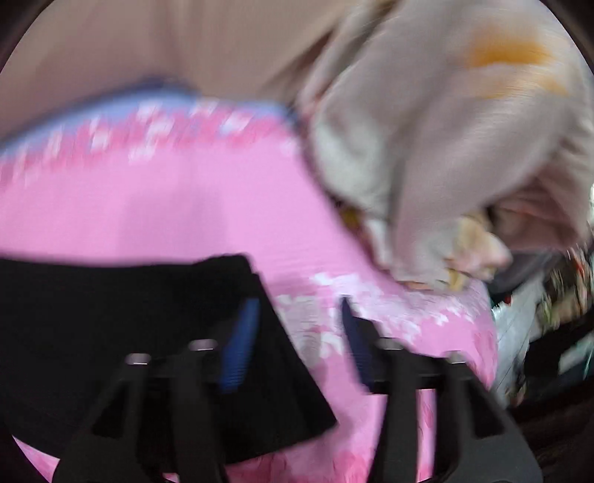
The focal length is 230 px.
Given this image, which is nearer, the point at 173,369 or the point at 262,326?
the point at 173,369

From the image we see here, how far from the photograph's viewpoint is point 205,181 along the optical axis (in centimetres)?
20.5

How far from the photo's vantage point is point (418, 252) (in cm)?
22.3

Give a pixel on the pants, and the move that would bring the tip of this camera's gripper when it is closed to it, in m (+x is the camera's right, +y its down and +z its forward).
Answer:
(130,316), offset (-0.103, 0.009, -0.019)

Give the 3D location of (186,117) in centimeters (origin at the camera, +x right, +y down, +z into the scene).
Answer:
(-15.2, -17.7, 26.1)

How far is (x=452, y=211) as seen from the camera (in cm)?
17.7

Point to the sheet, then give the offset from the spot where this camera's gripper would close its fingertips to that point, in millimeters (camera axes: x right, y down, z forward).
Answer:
(149,208), offset (-128, -67, 40)

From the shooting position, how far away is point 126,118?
0.231m

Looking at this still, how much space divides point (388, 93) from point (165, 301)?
0.277 m

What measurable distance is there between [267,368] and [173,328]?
6.1cm

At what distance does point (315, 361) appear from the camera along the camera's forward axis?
0.138 m

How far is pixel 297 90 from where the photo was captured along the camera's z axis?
0.310 meters

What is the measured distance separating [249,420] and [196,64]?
0.407 m

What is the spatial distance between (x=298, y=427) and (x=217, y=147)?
27.6 centimetres

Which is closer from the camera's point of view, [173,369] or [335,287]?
[173,369]

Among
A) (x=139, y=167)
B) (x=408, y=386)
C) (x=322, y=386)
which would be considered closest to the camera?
(x=408, y=386)

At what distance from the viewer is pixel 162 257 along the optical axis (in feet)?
0.491

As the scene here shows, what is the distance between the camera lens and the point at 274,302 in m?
0.157

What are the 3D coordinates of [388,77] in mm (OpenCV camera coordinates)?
(99, -176, 179)
